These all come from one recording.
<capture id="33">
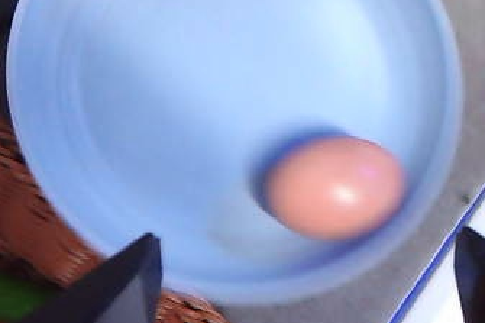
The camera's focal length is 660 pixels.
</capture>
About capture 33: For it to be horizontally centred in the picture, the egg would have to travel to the left.
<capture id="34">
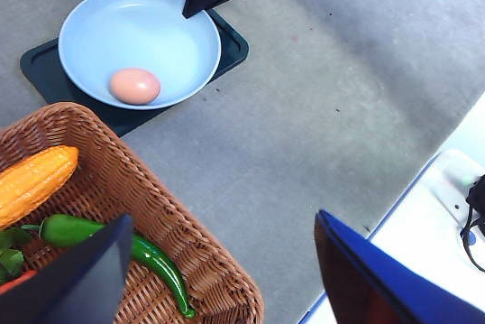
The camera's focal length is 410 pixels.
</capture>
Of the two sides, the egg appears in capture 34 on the left.
